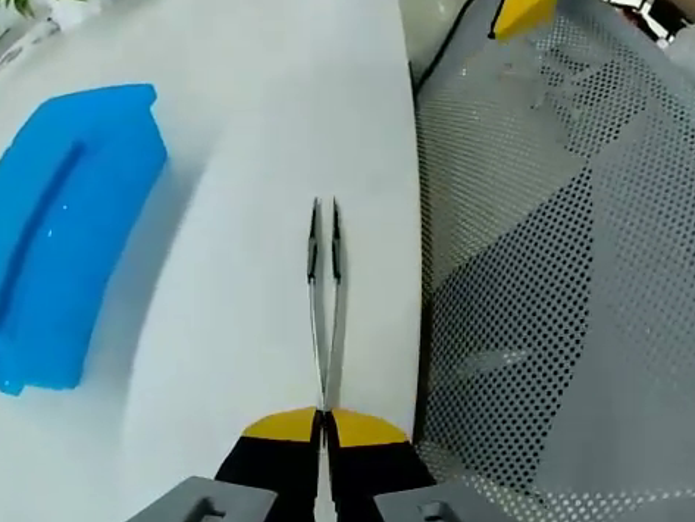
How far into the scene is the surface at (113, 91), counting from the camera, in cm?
Approximately 12 centimeters.
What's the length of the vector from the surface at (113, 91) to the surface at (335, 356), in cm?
20 centimeters or so.
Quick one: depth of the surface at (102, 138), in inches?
About 6 inches from the camera.
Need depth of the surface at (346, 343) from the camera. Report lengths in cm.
Its depth is about 14 centimeters.
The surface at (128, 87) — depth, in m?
Roughly 0.12 meters.
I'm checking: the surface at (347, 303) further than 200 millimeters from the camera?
No
